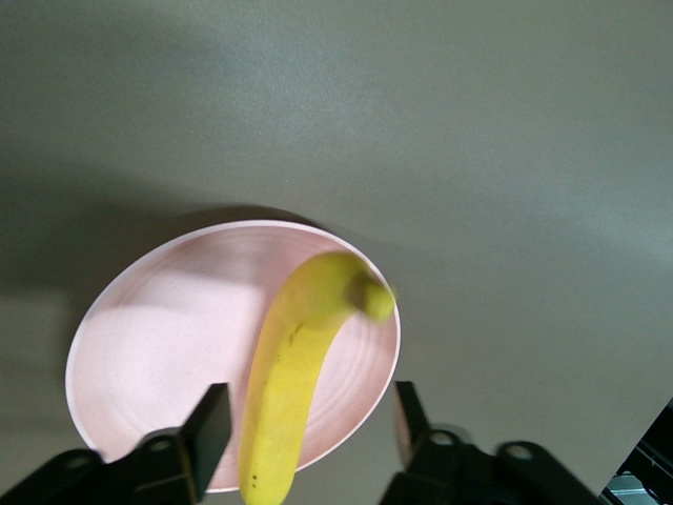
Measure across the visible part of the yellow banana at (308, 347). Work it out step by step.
True size ≈ 14.1 cm
Endpoints: (237, 473), (359, 260)
Size in the image = √((359 - 237)² + (473 - 260)²) = 245 px
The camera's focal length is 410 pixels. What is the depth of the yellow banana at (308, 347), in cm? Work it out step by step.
Depth = focal length × true size / size in the image = 410 × 14.1 / 245 = 23.6 cm
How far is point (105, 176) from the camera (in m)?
0.197
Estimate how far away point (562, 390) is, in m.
0.407
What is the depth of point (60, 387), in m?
0.230
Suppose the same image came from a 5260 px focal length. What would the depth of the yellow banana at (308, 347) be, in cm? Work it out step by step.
Depth = focal length × true size / size in the image = 5260 × 14.1 / 245 = 302.7 cm
